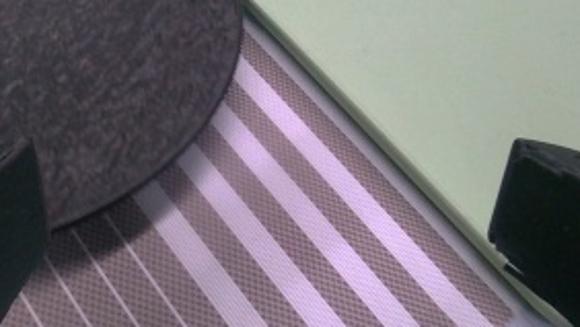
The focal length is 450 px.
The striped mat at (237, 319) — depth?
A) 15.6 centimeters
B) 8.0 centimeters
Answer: A) 15.6 centimeters
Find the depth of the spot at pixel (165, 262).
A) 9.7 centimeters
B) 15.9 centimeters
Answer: B) 15.9 centimeters
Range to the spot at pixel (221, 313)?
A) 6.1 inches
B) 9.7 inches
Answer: A) 6.1 inches
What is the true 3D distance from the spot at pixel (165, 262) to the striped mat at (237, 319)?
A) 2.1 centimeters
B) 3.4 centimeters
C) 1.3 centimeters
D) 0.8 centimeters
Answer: B) 3.4 centimeters
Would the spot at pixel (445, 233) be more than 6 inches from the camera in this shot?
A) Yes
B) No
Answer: A) Yes
